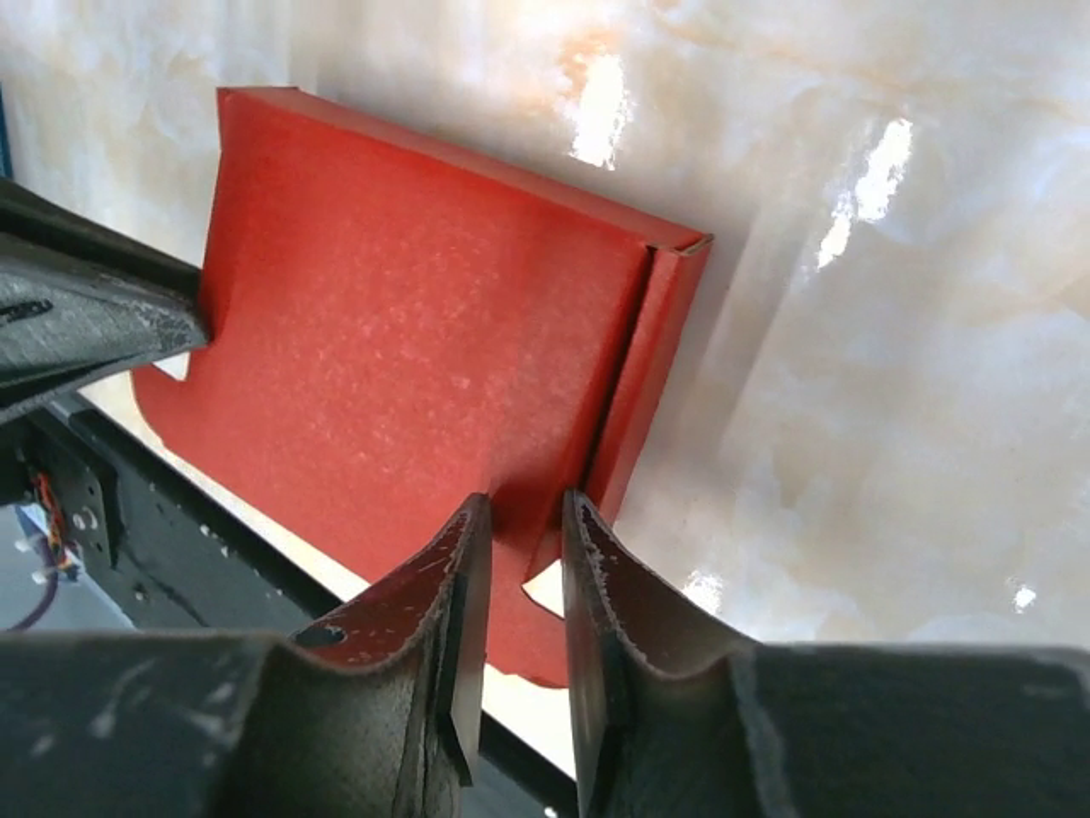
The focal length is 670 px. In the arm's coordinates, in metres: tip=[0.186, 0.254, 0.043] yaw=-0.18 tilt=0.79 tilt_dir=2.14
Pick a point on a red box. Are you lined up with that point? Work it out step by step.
Red box: at (445, 324)
Going straight down, the gripper lands at: (528, 505)
Offset right in the picture ≈ -0.020 m
Offset up in the picture ≈ 0.038 m
Picture right, in the arm's axes = (cos(yaw), sin(yaw)) = (cos(-0.18), sin(-0.18)) = (0.984, -0.179)
Picture up, in the arm's axes = (-sin(yaw), cos(yaw)) = (0.179, 0.984)
Move = offset right × picture right + offset up × picture up = -0.020 × (0.984, -0.179) + 0.038 × (0.179, 0.984) = (-0.013, 0.041) m
New position = tip + move = (0.186, 0.254) + (-0.013, 0.041) = (0.173, 0.295) m
Distance to move = √((-0.013)² + 0.041²) = 0.043 m
Lined up (within 0.02 m)? 0.043 ≥ 0.02, so no
